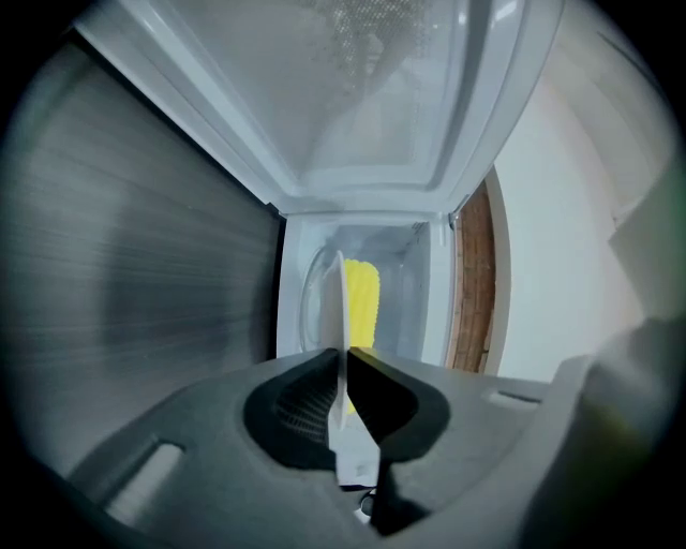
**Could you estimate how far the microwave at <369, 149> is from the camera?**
Around 11.3 cm

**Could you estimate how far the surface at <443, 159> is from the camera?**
Around 10.2 cm

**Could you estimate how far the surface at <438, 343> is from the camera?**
Around 17.7 cm

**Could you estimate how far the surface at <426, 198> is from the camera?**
Around 15.3 cm

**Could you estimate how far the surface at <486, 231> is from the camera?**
Around 58.3 cm

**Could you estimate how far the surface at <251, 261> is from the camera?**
Around 17.9 cm

